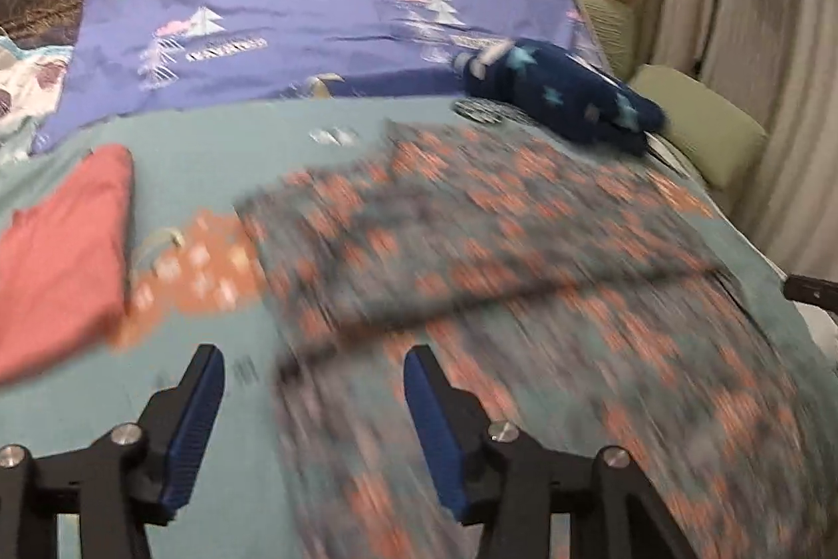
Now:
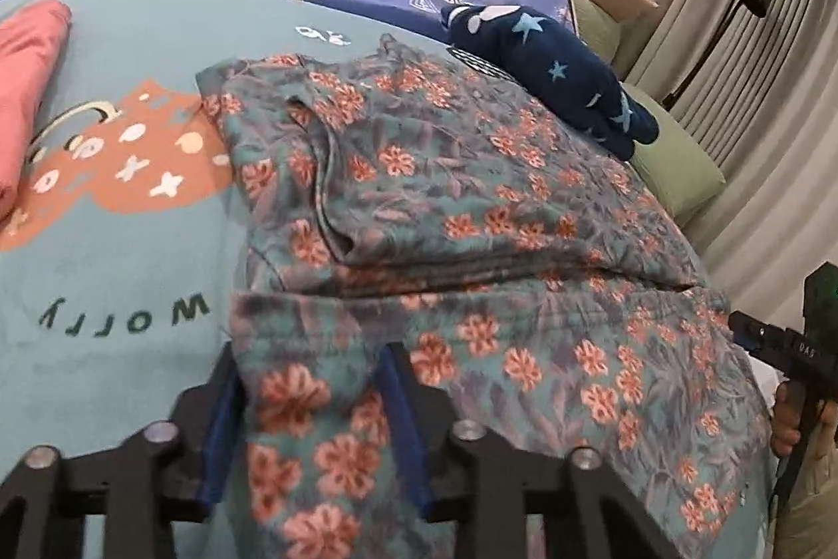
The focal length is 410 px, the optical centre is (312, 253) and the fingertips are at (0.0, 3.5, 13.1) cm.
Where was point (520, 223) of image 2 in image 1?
[484, 271]
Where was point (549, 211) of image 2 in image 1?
[514, 253]
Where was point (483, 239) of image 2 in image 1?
[445, 293]
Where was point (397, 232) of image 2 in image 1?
[372, 305]
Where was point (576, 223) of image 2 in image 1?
[544, 255]
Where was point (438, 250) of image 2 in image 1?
[404, 312]
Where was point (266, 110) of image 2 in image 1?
[283, 227]
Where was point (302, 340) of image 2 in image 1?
[316, 397]
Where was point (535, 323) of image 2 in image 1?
[503, 353]
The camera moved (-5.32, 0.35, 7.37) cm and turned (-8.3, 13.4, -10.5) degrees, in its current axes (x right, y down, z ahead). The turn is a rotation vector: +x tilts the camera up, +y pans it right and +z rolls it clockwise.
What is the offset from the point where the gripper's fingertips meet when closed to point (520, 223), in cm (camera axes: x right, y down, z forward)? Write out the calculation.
Same point in image 1: (484, 271)
Lens distortion: large, but it has little effect on this depth
With the camera's turn undone = (484, 271) rotated by (8.3, -13.4, 10.5) degrees = (379, 233)
Parallax in x = 379 - 520 = -141 px
Pixels from centre = 379 - 312 = 67 px
Depth = (focal length × move right - pixels from centre × move ahead) / parallax = (410 × (-5.32) - 67 × 7.37) / (-141) = (-2181.2 - 493.79) / (-141) = -2674.99 / (-141) = 19.0 cm
Right of the camera ≈ 10.7 cm
Down from the camera ≈ -1.5 cm
From the fingertips = (right, down, depth) - fingertips = (10.7, -1.5, 19.0) - (0.0, 3.5, 13.1) = (10.7, -5.0, 5.9) cm
Between the fingers? no
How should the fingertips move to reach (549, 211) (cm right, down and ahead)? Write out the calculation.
Same point in image 1: (514, 253)
Lens distortion: too large to triangulate
Depth by eye ≈ 19.2 cm
Right of the camera ≈ 12.7 cm
Down from the camera ≈ -2.2 cm
From the fingertips = (right, down, depth) - fingertips = (12.7, -2.2, 19.2) - (0.0, 3.5, 13.1) = (12.7, -5.7, 6.1) cm
Between the fingers? no
